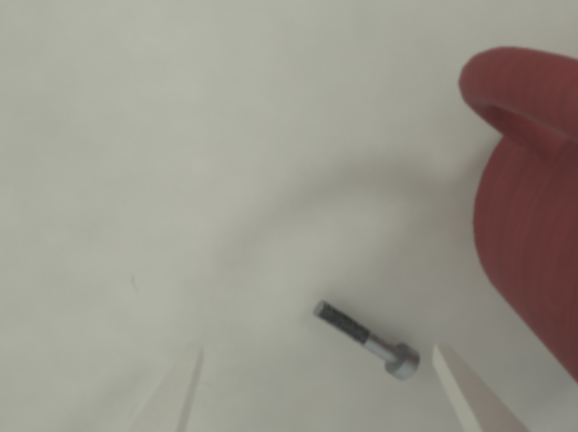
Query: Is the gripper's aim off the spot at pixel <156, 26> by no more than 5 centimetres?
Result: Nope.
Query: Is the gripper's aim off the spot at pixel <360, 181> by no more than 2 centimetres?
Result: Nope.
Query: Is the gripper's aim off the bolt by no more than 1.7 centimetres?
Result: Nope.
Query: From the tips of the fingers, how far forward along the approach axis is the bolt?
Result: 1.8 centimetres.
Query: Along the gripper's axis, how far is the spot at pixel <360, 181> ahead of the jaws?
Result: 2.6 centimetres.
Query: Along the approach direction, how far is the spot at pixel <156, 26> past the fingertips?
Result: 2.5 centimetres.
